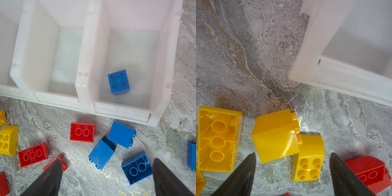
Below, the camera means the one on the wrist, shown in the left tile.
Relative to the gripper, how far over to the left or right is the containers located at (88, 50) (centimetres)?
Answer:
left by 2.4
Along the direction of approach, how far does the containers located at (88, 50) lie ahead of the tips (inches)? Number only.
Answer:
4.8
